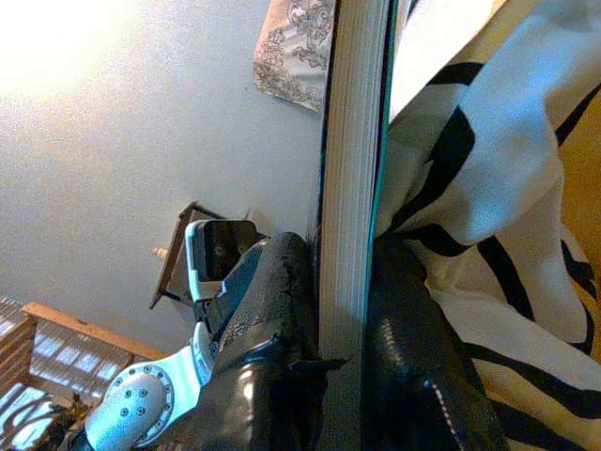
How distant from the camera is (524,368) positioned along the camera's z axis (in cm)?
9.5

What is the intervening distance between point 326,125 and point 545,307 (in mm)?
105

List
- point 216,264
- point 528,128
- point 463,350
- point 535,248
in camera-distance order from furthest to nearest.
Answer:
point 216,264
point 535,248
point 528,128
point 463,350

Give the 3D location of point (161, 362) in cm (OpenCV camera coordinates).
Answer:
(-10.9, 11.1, 30.2)

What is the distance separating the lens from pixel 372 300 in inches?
2.64

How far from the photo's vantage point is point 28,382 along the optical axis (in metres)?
0.85

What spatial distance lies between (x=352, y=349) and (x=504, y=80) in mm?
68

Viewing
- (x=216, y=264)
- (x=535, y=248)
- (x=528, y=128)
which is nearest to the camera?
(x=528, y=128)

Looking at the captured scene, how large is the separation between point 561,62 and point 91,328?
3.067ft

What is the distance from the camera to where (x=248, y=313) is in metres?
0.07

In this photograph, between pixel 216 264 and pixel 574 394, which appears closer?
pixel 574 394

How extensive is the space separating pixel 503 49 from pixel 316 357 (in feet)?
0.26

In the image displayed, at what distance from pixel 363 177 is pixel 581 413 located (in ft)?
0.27

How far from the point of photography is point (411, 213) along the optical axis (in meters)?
0.09

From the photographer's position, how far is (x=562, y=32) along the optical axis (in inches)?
3.40

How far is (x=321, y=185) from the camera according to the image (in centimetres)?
6.7

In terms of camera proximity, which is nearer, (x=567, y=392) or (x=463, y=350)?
(x=463, y=350)

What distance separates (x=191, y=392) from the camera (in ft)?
0.93

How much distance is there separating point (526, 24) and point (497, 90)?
19 mm

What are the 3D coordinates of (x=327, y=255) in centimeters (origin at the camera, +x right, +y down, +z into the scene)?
(0.5, 0.6, 6.8)

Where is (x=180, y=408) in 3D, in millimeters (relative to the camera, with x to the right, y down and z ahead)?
(-90, 141, 289)

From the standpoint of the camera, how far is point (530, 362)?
0.316 ft

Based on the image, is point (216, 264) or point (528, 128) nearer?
point (528, 128)
